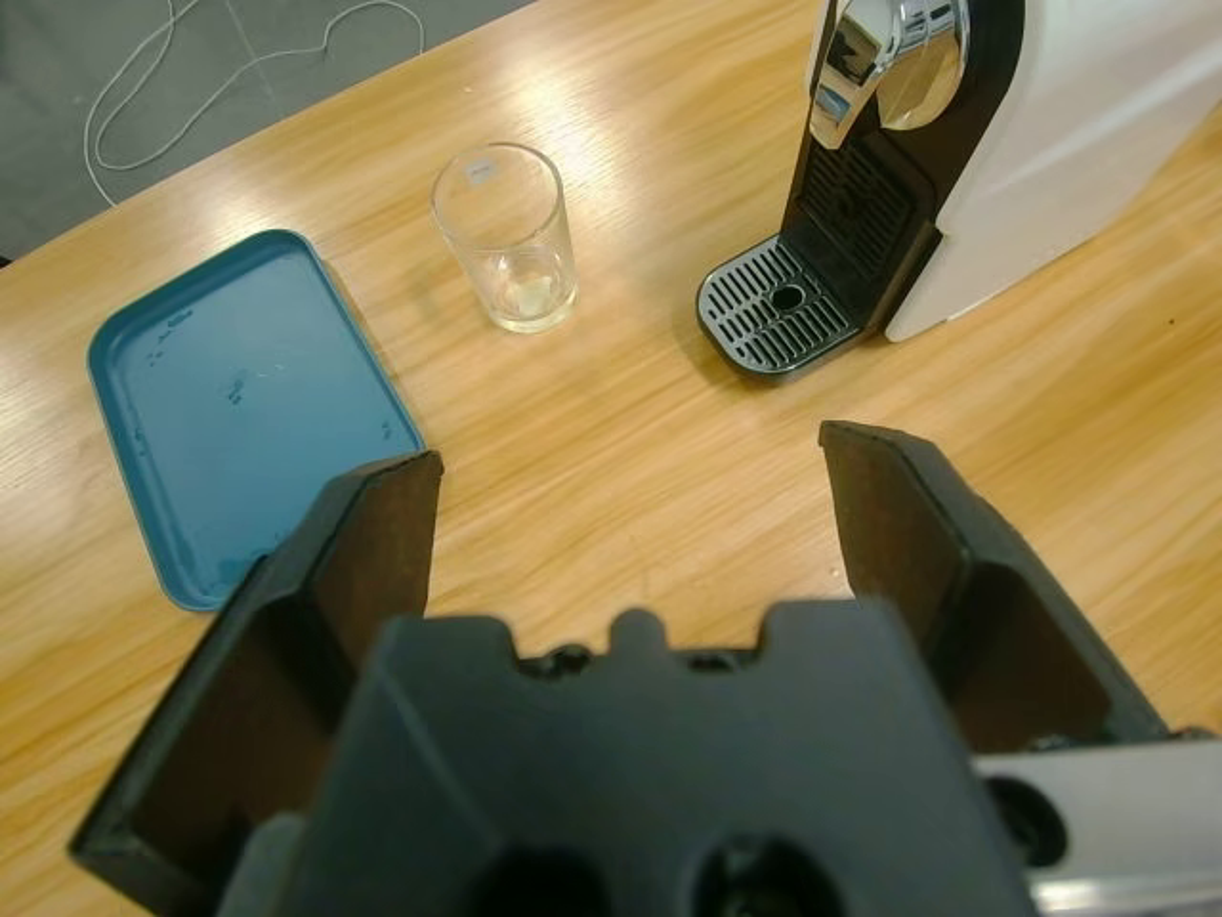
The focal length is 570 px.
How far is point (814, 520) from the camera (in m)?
0.33
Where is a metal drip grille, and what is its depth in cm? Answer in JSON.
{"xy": [770, 316], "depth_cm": 34.0}
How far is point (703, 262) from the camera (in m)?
0.38
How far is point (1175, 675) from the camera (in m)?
0.29
